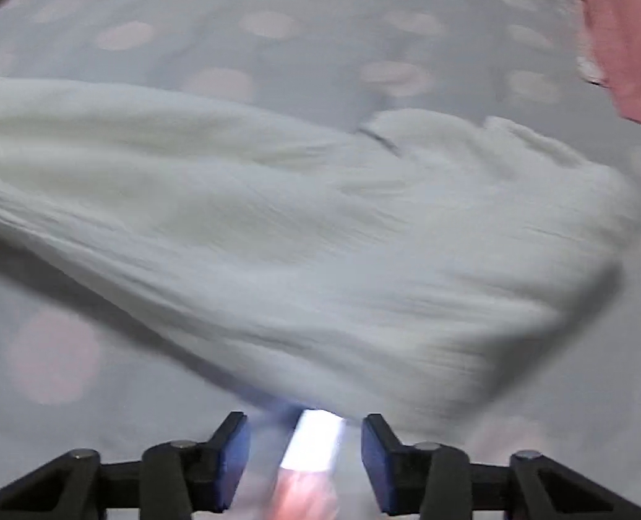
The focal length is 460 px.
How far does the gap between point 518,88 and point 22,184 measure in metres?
0.492

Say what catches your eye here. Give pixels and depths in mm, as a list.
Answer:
- white crinkled cotton garment [255, 245]: 241 mm

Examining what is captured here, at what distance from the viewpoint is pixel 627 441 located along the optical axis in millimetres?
256

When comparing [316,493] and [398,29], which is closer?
[316,493]

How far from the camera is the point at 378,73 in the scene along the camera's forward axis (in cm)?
44.4

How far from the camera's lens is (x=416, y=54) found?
1.563ft

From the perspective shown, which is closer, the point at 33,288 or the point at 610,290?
the point at 33,288

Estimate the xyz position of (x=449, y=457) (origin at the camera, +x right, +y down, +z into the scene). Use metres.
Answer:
(0.027, 0.040, 0.087)

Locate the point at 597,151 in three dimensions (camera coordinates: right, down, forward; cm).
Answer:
(30.0, -12.7, 43.0)

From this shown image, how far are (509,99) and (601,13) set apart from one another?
38.1 cm

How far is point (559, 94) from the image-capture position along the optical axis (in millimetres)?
480

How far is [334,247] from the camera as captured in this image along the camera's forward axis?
241 mm

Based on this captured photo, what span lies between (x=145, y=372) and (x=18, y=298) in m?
0.116

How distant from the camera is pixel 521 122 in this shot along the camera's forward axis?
1.419 feet

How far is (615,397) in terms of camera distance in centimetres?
27.5

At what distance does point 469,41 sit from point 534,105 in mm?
127

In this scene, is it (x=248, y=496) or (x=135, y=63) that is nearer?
(x=248, y=496)

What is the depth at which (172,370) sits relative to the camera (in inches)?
10.40
